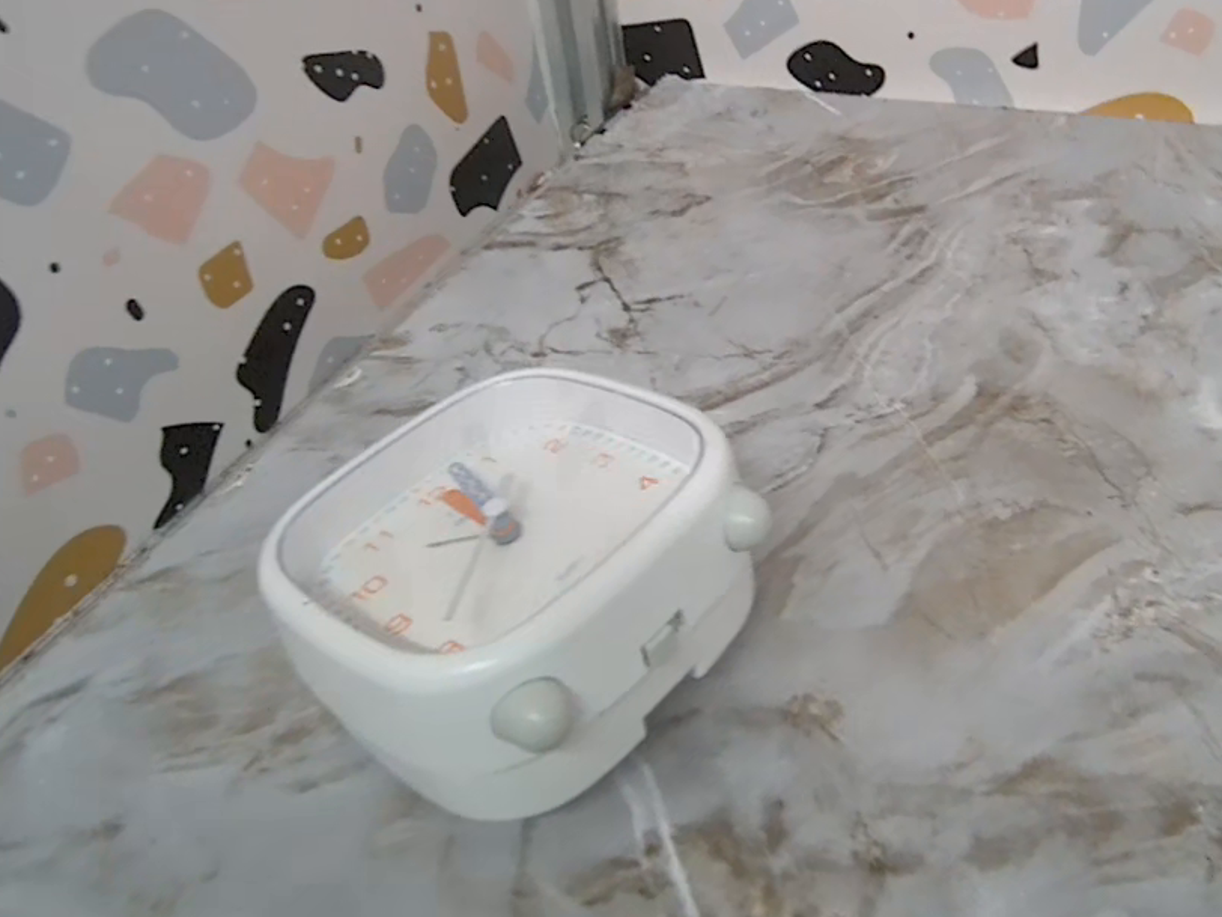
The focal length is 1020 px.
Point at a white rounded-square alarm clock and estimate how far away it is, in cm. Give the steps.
Pixel: (509, 574)
Opposite edges: (349, 731), (697, 411)
Apparent size = √((697 − 349)² + (731 − 411)²) = 473 px
Real size ≈ 9.4 cm
Distance = focal length × real size / apparent size = 1020 × 9.4 / 473 = 20.3 cm
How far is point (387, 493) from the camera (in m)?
0.243
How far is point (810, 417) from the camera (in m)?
0.301
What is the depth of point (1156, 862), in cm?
19.0
